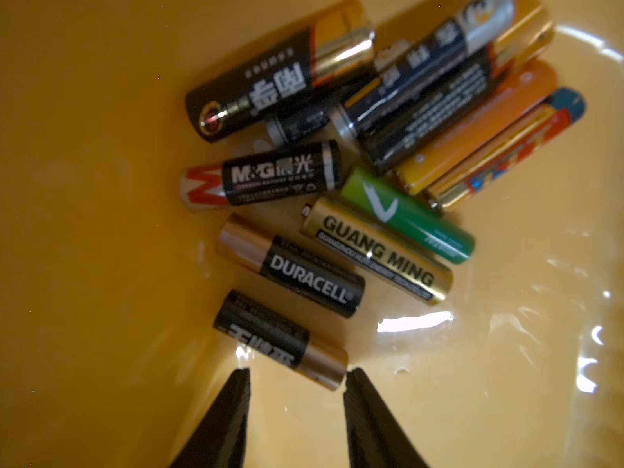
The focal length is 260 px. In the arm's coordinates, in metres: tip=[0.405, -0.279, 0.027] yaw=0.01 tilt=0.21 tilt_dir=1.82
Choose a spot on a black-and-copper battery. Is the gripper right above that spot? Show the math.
Black-and-copper battery: at (281, 339)
Spot straight below the gripper: (299, 379)
Error right in the image ≈ -0.006 m
Error up in the image ≈ 0.017 m
Image right, in the arm's axes = (cos(yaw), sin(yaw)) = (cos(0.01), sin(0.01)) = (1.000, 0.010)
Image up, in the arm's axes = (-sin(yaw), cos(yaw)) = (-0.010, 1.000)
Move = error right × image right + error up × image up = -0.006 × (1.000, 0.010) + 0.017 × (-0.010, 1.000) = (-0.006, 0.017) m
Goal = tip + move = (0.405, -0.279) + (-0.006, 0.017) = (0.399, -0.262) m
Length of the move = √((-0.006)² + 0.017²) = 0.018 m
Lined up (within 0.02 m)? 0.018 < 0.02, so yes
